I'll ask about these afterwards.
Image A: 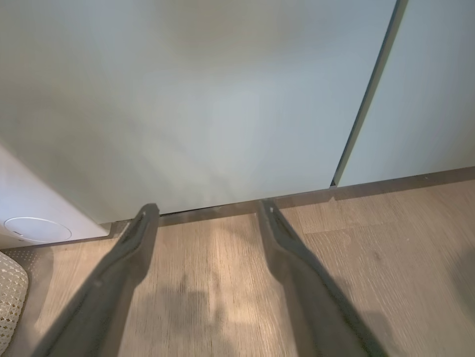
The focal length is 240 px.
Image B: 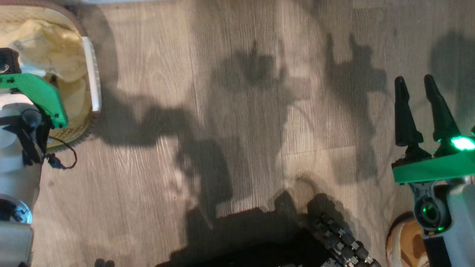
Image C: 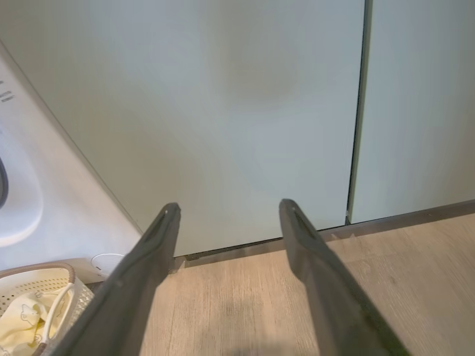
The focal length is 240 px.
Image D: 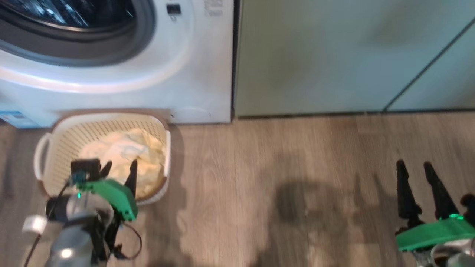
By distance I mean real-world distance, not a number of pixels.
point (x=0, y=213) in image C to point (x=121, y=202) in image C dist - 272 mm
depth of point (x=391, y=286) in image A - 410 mm
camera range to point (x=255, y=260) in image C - 607 mm
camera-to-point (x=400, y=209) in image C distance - 507 mm
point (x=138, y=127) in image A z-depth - 258 mm
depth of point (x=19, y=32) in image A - 164 mm
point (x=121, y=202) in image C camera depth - 433 mm
